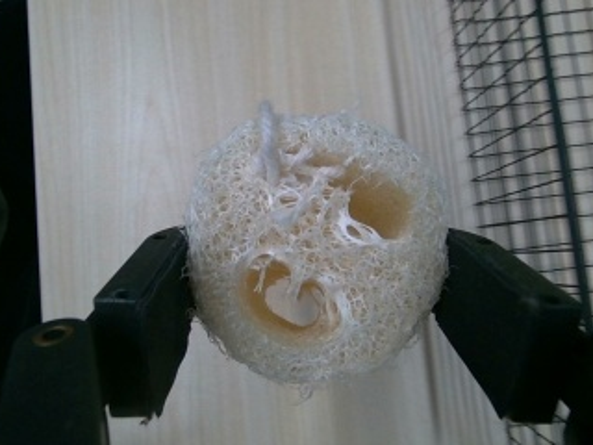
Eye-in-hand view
1. What is the depth value of the point at <508, 93>? Give it in cm. Just the number.
23.3
2. What's the distance to the loofah at pixel <315, 251> from the camera position? Give it in cm. Just the number.
8.3
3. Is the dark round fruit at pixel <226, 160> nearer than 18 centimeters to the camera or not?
not in this picture
